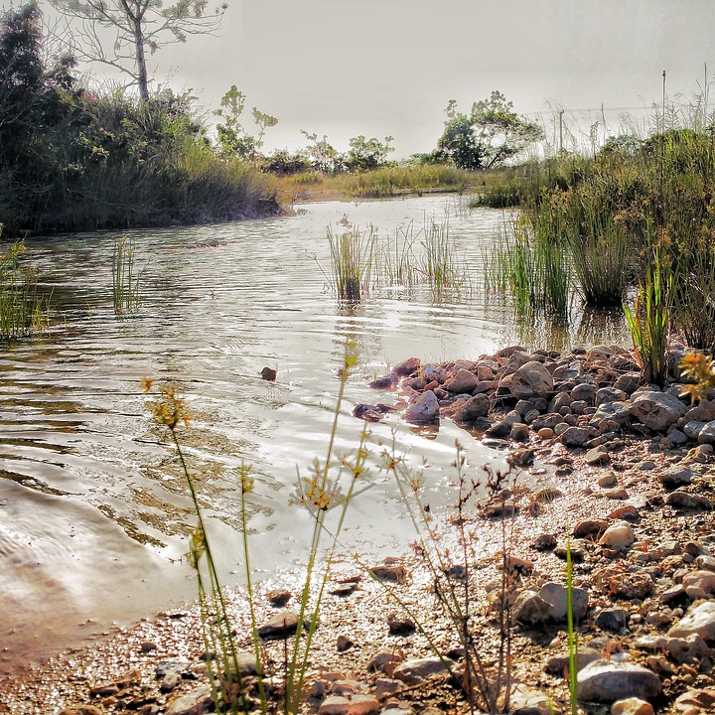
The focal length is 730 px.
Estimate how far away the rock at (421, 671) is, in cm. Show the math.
Edges: (394, 678), (449, 662)
True size ≈ 14.5 cm
Size in the image = √((449 − 394)² + (678 − 662)²) = 57 px
Depth = focal length × true size ÷ size in the image = 730 × 14.5 ÷ 57 = 185.7 cm
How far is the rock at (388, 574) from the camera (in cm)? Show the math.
Edges: (370, 573), (407, 573)
True size ≈ 12.1 cm
Size in the image = 407 − 370 = 37 px
Depth = focal length × true size ÷ size in the image = 730 × 12.1 ÷ 37 = 238.7 cm
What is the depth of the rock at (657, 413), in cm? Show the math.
Edges: (628, 409), (687, 409)
True size ≈ 29.8 cm
Size in the image = 687 − 628 = 59 px
Depth = focal length × true size ÷ size in the image = 730 × 29.8 ÷ 59 = 368.7 cm
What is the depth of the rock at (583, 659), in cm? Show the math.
Edges: (544, 671), (600, 651)
True size ≈ 14.7 cm
Size in the image = √((600 − 544)² + (671 − 651)²) = 59 px
Depth = focal length × true size ÷ size in the image = 730 × 14.7 ÷ 59 = 181.9 cm
